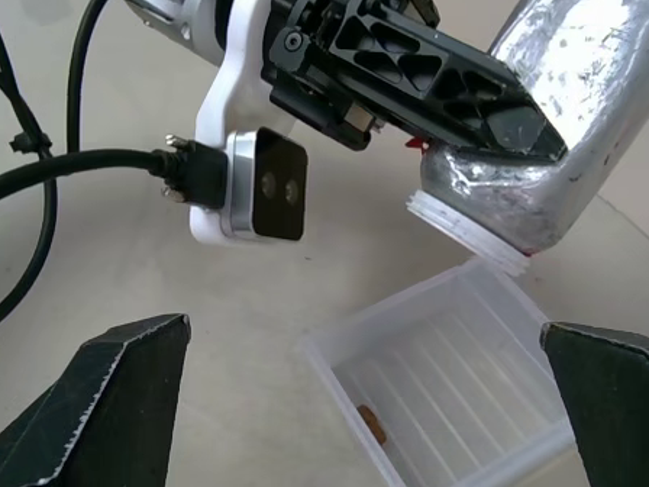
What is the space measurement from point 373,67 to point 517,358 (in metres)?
0.17

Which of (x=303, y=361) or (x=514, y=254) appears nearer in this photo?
(x=514, y=254)

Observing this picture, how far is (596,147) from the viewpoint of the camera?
0.15 metres

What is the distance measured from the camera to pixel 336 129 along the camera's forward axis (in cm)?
20.1

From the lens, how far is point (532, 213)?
0.16 m

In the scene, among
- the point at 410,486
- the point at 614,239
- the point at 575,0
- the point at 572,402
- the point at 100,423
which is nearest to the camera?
the point at 100,423

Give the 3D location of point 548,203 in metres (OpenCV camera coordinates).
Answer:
(0.062, -0.011, 0.159)

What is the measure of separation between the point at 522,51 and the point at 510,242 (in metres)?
0.05

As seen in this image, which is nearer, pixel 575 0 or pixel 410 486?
pixel 575 0

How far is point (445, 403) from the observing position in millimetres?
264

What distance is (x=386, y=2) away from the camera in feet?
0.58

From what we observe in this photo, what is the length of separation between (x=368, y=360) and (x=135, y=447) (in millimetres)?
218

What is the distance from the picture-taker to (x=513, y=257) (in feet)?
0.55

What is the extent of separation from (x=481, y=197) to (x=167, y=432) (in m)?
0.11

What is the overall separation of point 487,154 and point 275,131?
81 mm

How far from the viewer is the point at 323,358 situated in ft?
0.94

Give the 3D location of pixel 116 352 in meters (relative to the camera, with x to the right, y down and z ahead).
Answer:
(-0.027, 0.014, 0.074)

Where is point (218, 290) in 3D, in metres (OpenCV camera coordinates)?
(-0.060, 0.027, 0.319)

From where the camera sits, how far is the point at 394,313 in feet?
0.97

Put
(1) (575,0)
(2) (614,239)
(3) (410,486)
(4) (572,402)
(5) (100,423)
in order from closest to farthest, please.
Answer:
1. (5) (100,423)
2. (4) (572,402)
3. (1) (575,0)
4. (3) (410,486)
5. (2) (614,239)

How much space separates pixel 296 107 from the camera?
19.7 centimetres

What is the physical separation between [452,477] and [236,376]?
0.370ft
